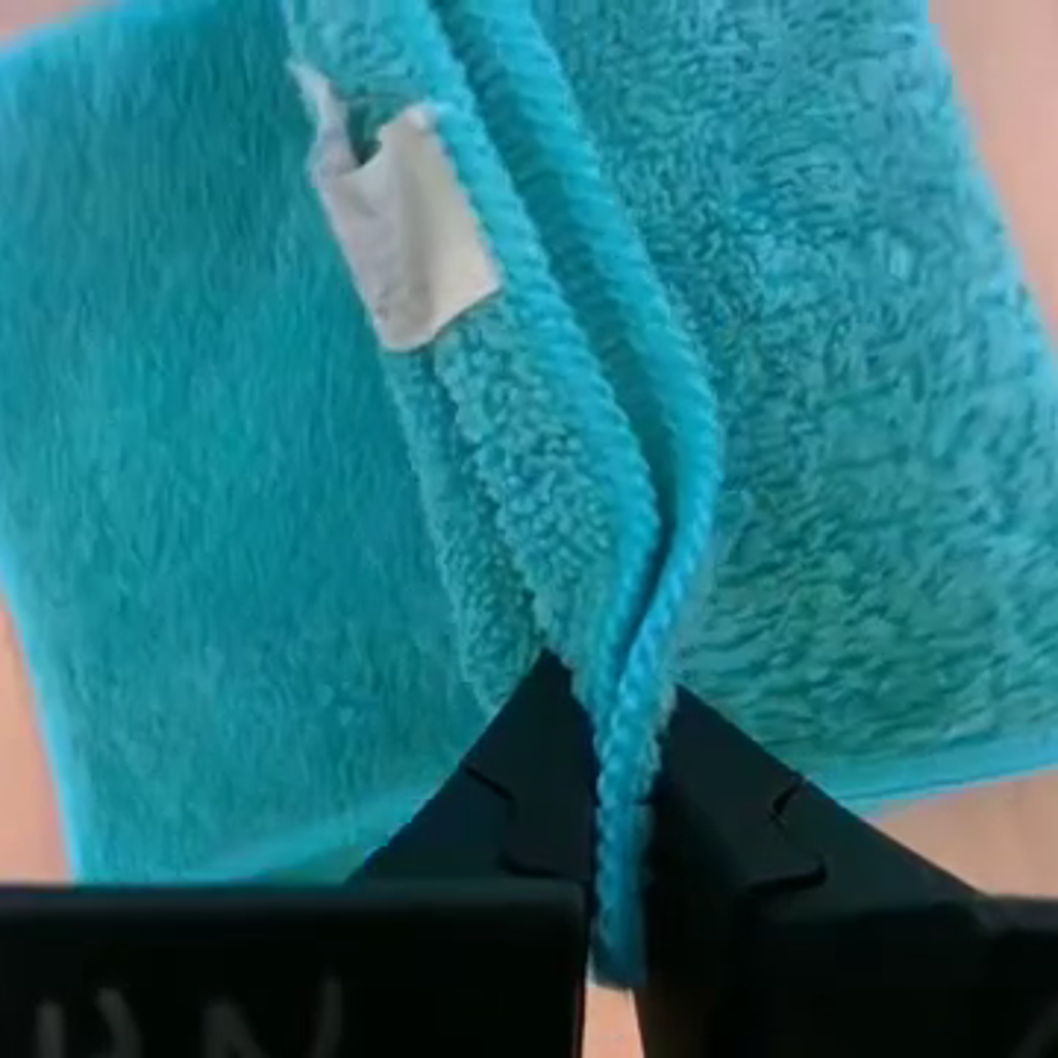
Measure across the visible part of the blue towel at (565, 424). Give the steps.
True size ≈ 15.5 cm
Opposite edges: (15, 616), (1014, 269)
Apparent size = √((1014 - 15)² + (616 - 269)²) = 1058 px
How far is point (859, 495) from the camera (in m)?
0.129
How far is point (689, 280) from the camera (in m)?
0.132
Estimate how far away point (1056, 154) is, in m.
0.140
